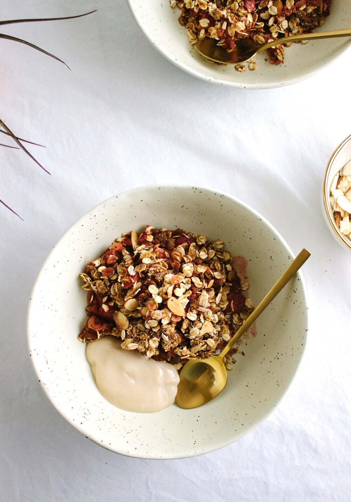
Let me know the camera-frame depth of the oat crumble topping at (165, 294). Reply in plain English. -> 43.5 cm.
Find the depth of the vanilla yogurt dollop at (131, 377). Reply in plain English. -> Around 44.1 cm.
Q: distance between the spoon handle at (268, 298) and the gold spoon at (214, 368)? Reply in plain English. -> Around 6.7 cm, point to point.
